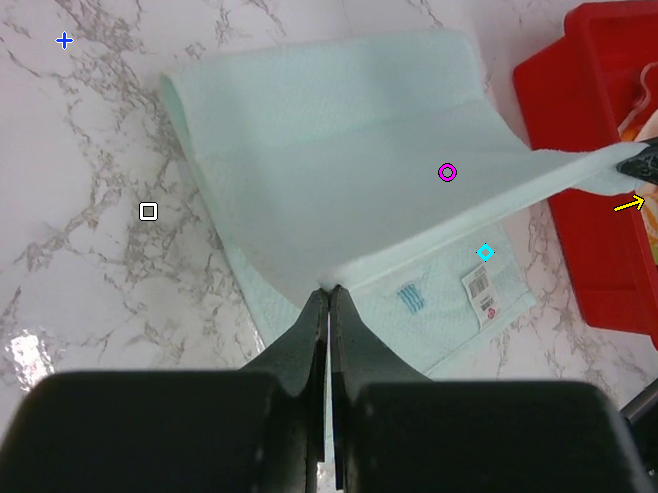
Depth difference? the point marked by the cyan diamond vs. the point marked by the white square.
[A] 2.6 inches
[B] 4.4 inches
B
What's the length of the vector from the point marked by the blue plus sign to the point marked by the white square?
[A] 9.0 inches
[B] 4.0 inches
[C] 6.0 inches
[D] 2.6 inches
B
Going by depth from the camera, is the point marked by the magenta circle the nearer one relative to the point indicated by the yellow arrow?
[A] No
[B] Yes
B
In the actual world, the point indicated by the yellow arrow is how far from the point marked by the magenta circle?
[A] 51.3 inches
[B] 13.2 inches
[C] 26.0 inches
B
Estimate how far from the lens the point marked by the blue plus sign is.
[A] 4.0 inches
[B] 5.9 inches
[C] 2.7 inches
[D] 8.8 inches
D
